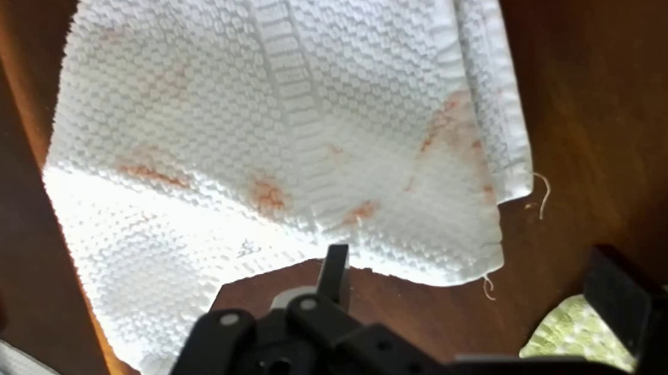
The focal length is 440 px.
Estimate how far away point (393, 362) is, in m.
0.09
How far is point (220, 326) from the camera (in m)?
0.10
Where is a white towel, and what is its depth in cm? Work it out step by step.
Pixel: (269, 112)
Endpoints: (45, 186), (532, 186)
Apparent size = 532 − 45 = 487 px
Actual size ≈ 20.8 cm
Depth = focal length × actual size / apparent size = 440 × 20.8 / 487 = 18.8 cm
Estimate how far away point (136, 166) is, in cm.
17.9
